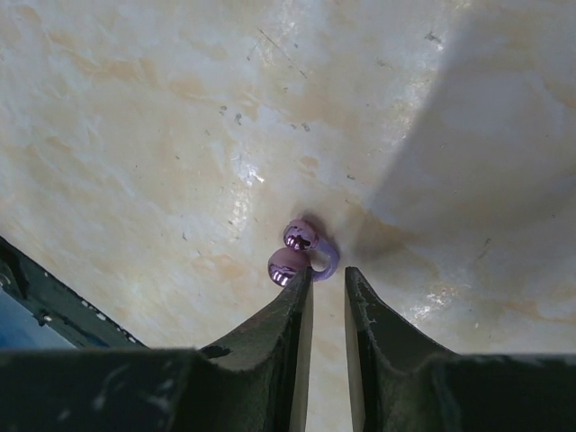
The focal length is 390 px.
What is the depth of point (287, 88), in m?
0.124
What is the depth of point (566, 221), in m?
0.107
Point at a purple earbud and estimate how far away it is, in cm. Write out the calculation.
Location: (290, 260)
Endpoints: (276, 282), (320, 238)
Apparent span = √((320 - 276)² + (282 - 238)²) = 62 px
Real span ≈ 2.5 cm
Distance from the camera = focal length × real span / apparent span = 390 × 2.5 / 62 = 15.7 cm
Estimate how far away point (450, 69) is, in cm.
9.9
